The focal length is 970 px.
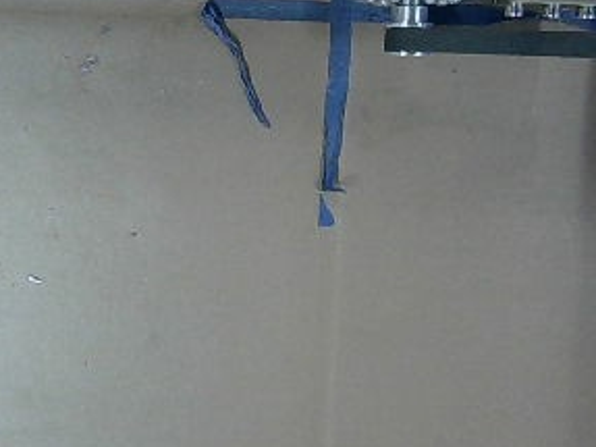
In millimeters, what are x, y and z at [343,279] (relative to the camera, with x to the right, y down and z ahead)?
(22, 27, 471)

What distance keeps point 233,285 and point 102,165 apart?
0.09 meters

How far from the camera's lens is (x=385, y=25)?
0.45 m

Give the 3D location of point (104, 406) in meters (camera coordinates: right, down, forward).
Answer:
(-0.095, 0.089, 0.474)

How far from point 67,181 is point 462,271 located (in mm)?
194

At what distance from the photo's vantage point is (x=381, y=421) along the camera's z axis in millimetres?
483

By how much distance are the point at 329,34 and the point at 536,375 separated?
192mm

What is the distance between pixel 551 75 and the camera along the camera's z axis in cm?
46.1

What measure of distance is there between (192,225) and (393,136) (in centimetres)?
10.5

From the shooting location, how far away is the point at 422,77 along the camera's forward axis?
18.03 inches

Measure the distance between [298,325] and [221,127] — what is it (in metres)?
0.10

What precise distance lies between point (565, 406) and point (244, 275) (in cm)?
16.8

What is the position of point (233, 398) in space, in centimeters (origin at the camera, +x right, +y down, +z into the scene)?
(-3.2, 8.5, 47.7)

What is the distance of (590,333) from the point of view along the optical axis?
1.580 feet

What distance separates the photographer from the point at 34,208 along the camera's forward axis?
45.7cm

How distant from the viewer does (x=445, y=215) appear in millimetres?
469

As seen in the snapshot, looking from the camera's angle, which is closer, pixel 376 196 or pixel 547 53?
pixel 547 53

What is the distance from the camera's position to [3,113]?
44.9 centimetres

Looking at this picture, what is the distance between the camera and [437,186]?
0.47 metres

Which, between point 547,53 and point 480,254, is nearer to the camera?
point 547,53
